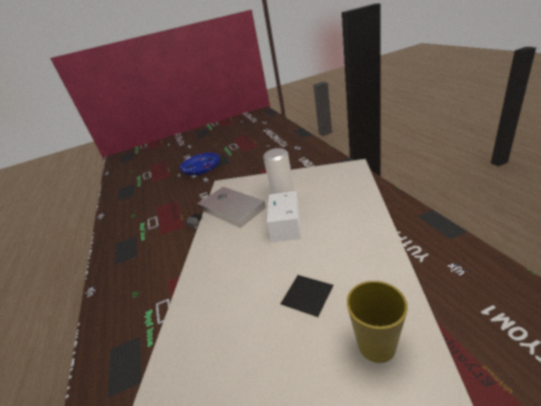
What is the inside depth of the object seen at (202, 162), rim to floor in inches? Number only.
0.7
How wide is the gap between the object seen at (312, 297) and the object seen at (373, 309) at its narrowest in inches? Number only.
2.6
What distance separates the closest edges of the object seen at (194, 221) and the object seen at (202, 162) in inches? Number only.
8.3
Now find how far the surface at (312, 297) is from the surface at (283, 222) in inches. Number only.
6.4
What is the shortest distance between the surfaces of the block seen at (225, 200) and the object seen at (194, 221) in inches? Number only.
0.9
